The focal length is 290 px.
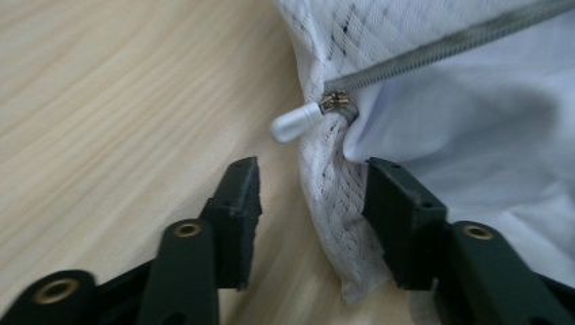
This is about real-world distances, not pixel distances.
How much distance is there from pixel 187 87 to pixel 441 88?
4.61 inches

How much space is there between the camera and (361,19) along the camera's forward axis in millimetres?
103

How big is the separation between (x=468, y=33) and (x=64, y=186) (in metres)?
0.157

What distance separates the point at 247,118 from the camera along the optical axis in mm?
149

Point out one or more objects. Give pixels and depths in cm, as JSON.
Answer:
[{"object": "grey zipper", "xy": [433, 57], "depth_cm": 9.7}]

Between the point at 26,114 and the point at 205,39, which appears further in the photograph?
the point at 205,39

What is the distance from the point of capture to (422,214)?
0.070m

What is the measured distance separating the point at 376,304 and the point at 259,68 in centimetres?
13.1

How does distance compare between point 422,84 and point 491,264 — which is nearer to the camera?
point 491,264

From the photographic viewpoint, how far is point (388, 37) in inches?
3.99

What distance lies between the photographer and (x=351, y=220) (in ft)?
0.328

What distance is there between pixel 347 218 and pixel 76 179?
4.30 inches

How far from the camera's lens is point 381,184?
8.8cm

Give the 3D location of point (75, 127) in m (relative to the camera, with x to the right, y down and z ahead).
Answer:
(-0.094, -0.015, 0.130)

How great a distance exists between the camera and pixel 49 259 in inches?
4.10

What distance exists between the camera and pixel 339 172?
3.99 inches

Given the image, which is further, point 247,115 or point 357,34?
point 247,115

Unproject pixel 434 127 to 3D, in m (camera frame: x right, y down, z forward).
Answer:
(0.051, -0.012, 0.100)
